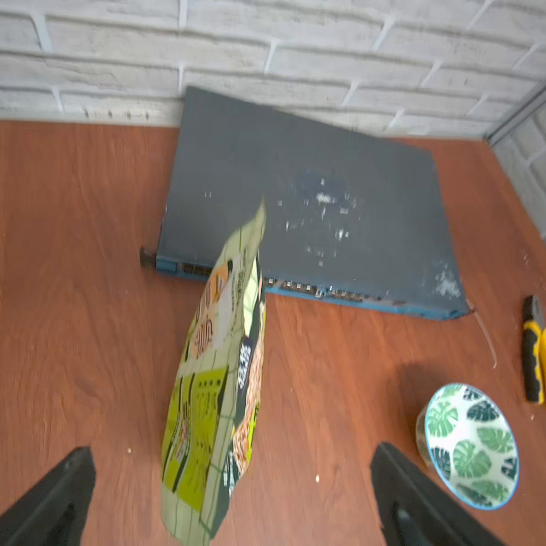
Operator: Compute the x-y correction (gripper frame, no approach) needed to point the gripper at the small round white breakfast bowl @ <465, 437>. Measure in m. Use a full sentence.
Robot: In the gripper's own frame, pointing the fingers straight at the small round white breakfast bowl @ <465, 437> calls for a shift of 0.298 meters to the right and 0.259 meters down.
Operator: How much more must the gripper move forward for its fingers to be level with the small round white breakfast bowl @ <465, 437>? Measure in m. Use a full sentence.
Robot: The axial distance from the jaws to the small round white breakfast bowl @ <465, 437> is 0.206 meters.
